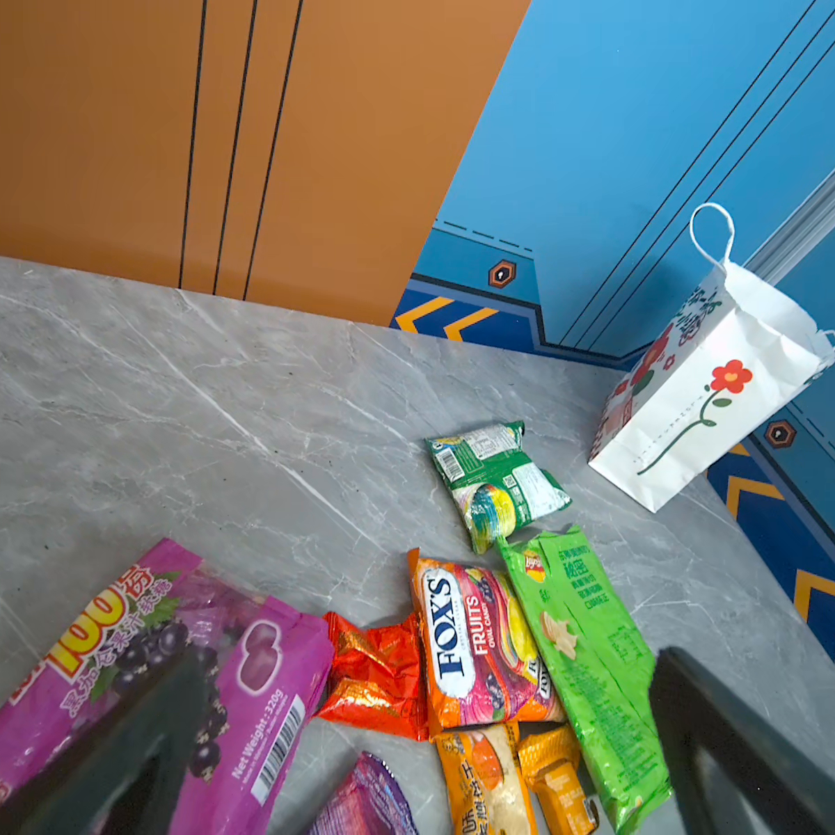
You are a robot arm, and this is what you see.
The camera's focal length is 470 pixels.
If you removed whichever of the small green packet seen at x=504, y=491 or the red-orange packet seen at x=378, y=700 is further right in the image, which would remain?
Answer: the red-orange packet
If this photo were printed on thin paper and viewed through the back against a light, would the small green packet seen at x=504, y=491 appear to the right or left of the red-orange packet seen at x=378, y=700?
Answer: left
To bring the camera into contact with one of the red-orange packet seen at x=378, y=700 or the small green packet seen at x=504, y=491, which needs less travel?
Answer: the red-orange packet
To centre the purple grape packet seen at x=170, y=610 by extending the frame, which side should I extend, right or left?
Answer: left
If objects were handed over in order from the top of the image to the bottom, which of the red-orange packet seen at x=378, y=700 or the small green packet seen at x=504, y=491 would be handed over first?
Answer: the small green packet
